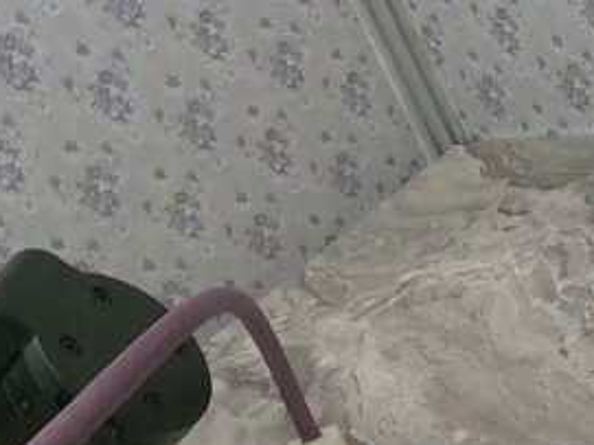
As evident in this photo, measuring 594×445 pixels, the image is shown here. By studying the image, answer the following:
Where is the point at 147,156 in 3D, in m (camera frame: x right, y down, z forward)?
(-0.139, -0.060, 0.820)

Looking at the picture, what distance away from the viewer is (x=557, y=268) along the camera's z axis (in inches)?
23.17

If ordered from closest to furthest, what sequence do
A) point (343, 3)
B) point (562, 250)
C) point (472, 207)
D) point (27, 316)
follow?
point (27, 316), point (562, 250), point (472, 207), point (343, 3)

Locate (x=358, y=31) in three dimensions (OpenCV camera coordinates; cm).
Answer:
(6.6, -20.1, 92.8)

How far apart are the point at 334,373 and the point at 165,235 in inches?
10.98

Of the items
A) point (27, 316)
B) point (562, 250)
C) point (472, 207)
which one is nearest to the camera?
point (27, 316)

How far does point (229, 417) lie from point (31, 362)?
1.418ft

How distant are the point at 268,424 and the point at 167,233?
284 millimetres

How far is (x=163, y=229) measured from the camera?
828mm

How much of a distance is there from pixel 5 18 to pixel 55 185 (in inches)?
5.73

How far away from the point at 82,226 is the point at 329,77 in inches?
11.89

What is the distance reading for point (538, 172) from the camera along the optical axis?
0.75m

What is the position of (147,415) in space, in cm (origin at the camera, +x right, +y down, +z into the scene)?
(-4.0, 5.2, 22.9)

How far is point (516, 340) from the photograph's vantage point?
0.53 m

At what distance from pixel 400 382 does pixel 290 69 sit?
426 millimetres

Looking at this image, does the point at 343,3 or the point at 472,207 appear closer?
the point at 472,207

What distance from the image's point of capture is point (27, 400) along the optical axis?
221mm

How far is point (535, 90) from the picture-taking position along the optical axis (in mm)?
832

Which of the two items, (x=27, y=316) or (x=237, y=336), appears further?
(x=237, y=336)

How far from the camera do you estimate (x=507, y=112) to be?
2.903 feet

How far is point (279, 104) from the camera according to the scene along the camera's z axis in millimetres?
886

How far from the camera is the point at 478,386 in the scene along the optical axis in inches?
20.13

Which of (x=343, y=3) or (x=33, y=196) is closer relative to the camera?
(x=33, y=196)
